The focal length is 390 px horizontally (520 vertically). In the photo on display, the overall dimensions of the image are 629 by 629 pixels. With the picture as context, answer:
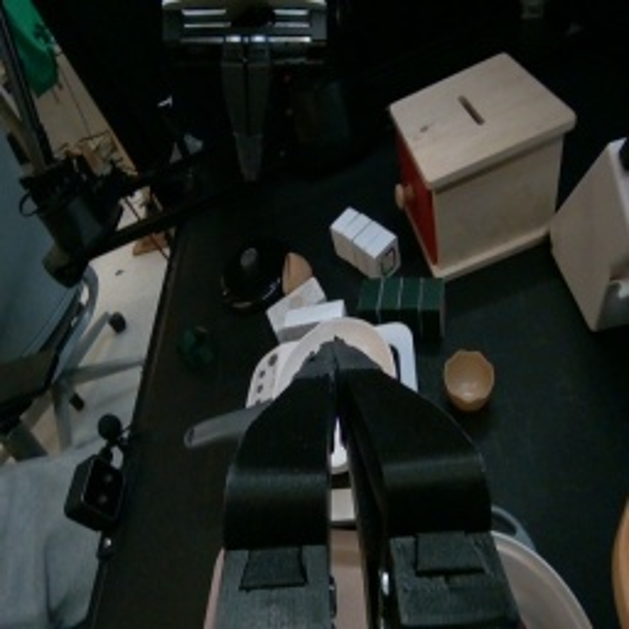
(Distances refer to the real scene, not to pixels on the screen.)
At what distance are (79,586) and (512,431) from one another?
62.1cm

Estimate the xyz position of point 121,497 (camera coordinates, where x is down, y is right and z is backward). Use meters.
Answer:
(0.150, -0.210, -0.413)

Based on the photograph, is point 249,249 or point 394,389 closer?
point 394,389

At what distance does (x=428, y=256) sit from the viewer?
18.36 inches

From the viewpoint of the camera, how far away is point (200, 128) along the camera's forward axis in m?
0.79

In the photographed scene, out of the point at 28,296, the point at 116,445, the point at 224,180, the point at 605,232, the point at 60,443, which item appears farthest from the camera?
the point at 60,443

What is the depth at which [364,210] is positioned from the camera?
57.8 centimetres

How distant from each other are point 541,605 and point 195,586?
0.912 ft

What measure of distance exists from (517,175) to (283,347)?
27.6 cm

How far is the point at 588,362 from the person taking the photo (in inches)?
13.90

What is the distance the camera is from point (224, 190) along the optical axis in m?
0.71

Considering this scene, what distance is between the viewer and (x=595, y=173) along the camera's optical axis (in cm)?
32.3

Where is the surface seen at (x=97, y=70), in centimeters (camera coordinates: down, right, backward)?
(-33.4, -40.2, -70.0)

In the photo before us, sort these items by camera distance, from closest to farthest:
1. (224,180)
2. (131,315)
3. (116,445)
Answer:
(116,445) → (224,180) → (131,315)

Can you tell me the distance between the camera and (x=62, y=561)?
577 millimetres

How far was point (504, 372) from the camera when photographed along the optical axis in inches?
14.67

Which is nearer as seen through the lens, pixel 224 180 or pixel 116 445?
pixel 116 445

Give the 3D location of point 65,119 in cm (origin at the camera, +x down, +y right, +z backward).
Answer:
(-101.4, -175.8, -267.0)

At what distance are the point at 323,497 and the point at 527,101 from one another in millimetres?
433

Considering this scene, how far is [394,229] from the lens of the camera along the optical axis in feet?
1.74

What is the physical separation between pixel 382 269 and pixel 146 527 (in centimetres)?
33.4

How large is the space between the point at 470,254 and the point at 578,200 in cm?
11.2

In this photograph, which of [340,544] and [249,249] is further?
[249,249]
